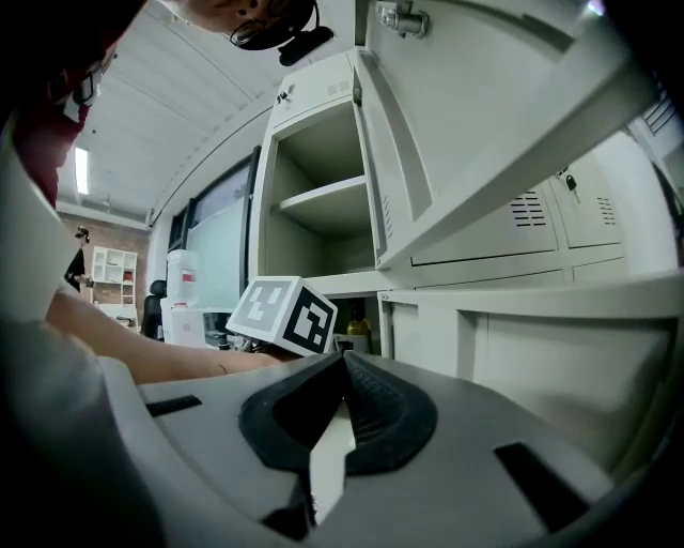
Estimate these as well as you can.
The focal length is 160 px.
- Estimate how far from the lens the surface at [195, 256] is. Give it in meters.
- Relative to the camera, the surface at [195, 256] sits at a depth of 1.115 m.
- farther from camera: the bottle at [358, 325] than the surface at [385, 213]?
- yes
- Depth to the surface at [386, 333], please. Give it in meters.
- Measured from the camera, the surface at [386, 333] is 0.218 m away.
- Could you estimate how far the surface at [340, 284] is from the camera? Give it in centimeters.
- Looking through the camera, the surface at [340, 284] is about 25.2 cm away.
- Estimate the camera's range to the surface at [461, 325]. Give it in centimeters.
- Along the camera's viewing axis, the surface at [461, 325] is 8.8 cm out.
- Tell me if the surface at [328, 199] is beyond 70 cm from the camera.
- no
